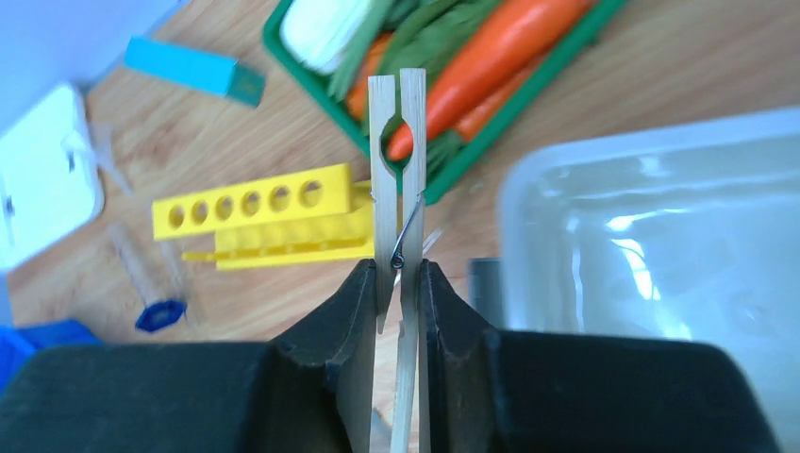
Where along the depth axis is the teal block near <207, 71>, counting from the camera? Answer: Approximately 43.9 centimeters
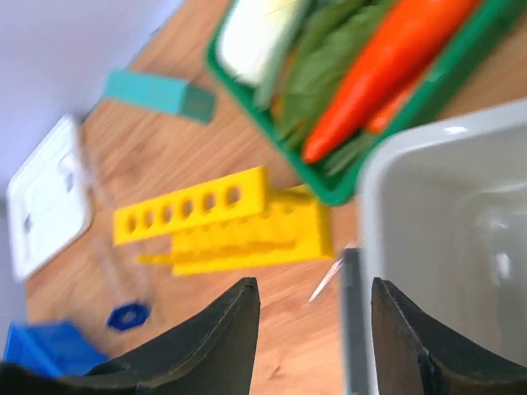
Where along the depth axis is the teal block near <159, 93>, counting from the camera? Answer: Approximately 51.8 centimeters
